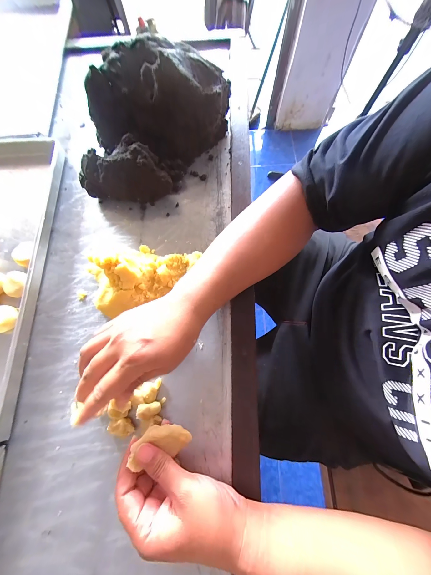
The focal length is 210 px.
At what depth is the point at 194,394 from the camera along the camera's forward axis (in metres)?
0.295

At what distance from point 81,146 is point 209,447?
1.897 ft

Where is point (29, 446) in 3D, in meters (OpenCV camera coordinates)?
(-0.249, 0.213, 0.284)

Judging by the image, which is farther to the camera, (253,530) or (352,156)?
(352,156)

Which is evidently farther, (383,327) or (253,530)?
(383,327)

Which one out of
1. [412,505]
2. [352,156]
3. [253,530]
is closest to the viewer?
[253,530]

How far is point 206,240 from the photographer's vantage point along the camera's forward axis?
0.362 meters

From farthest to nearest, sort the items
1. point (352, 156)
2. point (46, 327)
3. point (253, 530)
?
point (46, 327)
point (352, 156)
point (253, 530)

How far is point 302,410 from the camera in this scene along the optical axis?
0.363 m

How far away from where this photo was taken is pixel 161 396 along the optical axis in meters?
0.297

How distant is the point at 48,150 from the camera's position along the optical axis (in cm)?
40.3

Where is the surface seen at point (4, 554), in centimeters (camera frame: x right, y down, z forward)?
(-24.8, 31.4, 25.0)

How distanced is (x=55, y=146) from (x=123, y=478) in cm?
53.5

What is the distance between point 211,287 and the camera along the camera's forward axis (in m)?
0.256

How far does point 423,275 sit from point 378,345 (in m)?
0.096

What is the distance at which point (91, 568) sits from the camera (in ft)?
0.802

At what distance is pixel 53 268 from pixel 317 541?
19.30 inches

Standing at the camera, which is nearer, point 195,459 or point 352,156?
point 352,156

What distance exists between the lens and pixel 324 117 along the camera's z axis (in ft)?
4.473

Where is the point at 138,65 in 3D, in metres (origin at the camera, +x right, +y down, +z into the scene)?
(-0.120, -0.346, 0.333)

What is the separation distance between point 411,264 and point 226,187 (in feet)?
0.977

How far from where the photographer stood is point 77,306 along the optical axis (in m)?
0.338

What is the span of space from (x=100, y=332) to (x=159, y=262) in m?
0.133
